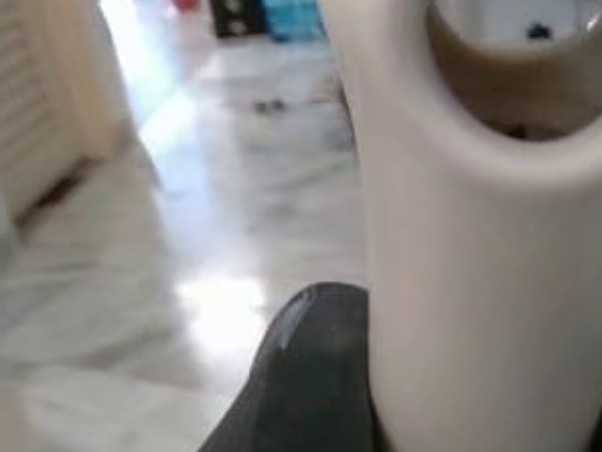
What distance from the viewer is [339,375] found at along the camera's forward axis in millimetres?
71

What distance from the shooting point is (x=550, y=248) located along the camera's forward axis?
57 millimetres

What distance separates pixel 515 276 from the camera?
0.058 m

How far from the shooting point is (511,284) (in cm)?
5.8

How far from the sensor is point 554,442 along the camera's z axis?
0.217 ft

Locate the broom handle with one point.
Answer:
(495,183)

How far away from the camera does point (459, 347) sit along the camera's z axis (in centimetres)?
6.1

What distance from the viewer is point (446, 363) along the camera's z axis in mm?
62

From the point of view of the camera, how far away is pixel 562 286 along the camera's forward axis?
5.9 centimetres
